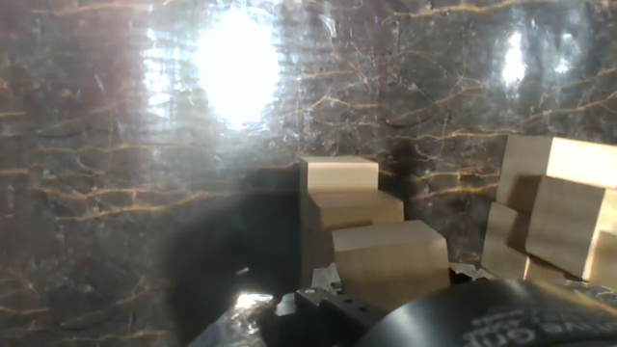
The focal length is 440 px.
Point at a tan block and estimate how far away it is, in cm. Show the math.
Pixel: (575, 206)
Opposite edges: (569, 272), (585, 184)
Size in the image = √((585 - 569)² + (272 - 184)²) = 89 px
Actual size ≈ 5.6 cm
Depth = focal length · actual size / size in the image = 440 · 5.6 / 89 = 27.7 cm
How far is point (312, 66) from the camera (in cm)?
33.5
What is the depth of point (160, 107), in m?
0.322
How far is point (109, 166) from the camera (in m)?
0.322
